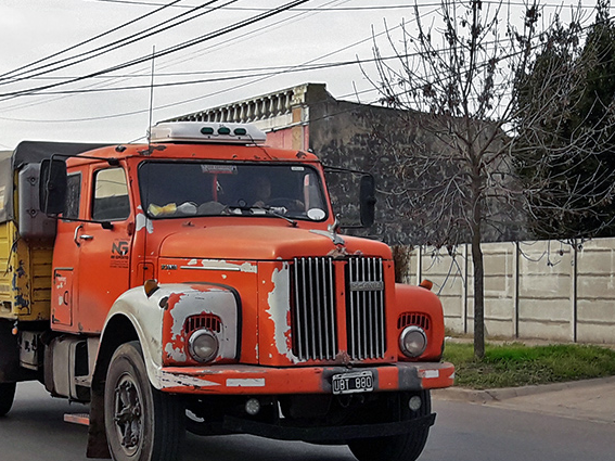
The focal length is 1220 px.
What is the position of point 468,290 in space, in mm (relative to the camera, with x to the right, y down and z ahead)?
(3177, 1185, 24807)

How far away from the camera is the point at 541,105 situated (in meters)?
17.2

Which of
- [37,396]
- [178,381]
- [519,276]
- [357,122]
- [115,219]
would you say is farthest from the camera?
[357,122]

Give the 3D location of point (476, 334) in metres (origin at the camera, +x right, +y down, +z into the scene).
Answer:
(2.42, 1.49, 17.92)

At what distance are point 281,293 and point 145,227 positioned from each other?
162 cm

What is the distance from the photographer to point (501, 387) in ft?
53.2

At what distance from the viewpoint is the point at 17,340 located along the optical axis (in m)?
12.1

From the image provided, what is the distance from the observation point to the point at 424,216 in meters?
19.3

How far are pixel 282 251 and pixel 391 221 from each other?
1936 cm

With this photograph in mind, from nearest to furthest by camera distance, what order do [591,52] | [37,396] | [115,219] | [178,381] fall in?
[178,381], [115,219], [37,396], [591,52]

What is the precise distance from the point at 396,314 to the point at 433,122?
9.03 metres

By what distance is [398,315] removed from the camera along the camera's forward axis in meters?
9.31

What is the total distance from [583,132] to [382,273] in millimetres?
14258

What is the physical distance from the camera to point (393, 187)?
30830 mm

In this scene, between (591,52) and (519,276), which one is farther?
(519,276)

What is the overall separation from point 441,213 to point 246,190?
27.6 ft

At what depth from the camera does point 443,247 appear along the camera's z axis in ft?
84.3

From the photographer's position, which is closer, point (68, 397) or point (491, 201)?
point (68, 397)

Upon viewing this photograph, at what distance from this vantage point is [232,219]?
398 inches

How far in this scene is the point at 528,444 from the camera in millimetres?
11699

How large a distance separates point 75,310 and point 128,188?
1.29 meters

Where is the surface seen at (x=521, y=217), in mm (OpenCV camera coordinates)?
(5200, -325, 30570)
